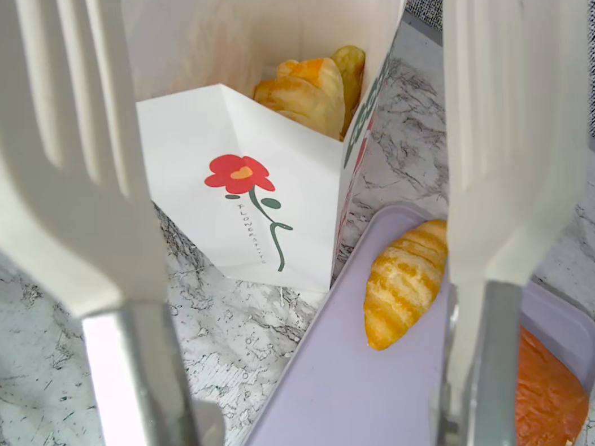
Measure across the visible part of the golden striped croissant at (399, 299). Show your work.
Real size: about 11.9 cm
Edge pixels: (387, 347), (420, 225)
Size in the image = sqrt((420 - 387)^2 + (347 - 225)^2) = 126 px
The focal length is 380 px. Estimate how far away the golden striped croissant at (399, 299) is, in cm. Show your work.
Depth = focal length * real size / size in the image = 380 * 11.9 / 126 = 35.9 cm
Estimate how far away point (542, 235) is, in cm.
6.1
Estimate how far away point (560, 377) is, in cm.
34.2
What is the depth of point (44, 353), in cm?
36.7
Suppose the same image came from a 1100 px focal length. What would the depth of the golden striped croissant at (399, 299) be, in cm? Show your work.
Depth = focal length * real size / size in the image = 1100 * 11.9 / 126 = 103.9 cm
